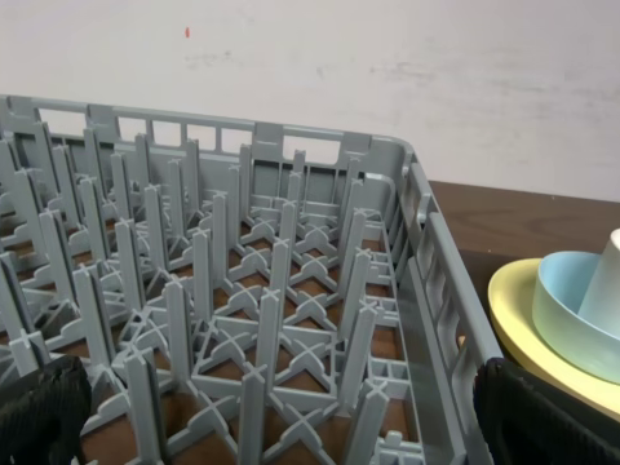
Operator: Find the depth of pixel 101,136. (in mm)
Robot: about 451 mm
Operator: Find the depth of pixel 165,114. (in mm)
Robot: about 433 mm
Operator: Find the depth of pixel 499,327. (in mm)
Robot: about 342 mm
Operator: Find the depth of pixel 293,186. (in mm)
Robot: about 451 mm
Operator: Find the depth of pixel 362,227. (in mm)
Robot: about 319 mm
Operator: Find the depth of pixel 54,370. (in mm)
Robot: about 83 mm
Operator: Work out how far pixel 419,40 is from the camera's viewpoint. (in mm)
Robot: about 526 mm
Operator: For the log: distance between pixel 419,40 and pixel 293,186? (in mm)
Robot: about 252 mm
